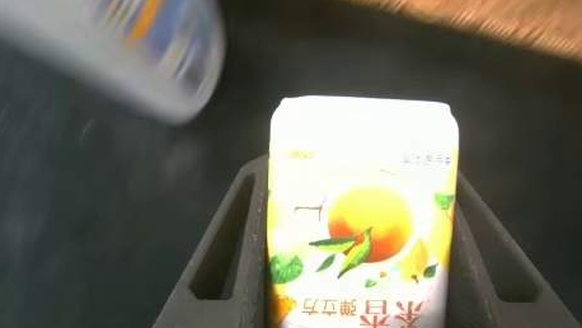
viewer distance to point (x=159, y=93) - 0.167 m
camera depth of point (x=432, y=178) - 0.084 m
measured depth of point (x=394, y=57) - 0.213 m
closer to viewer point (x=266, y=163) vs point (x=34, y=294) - Point (x=266, y=163)
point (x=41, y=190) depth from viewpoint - 0.210 m
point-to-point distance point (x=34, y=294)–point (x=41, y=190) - 0.051 m
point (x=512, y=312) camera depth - 0.071 m
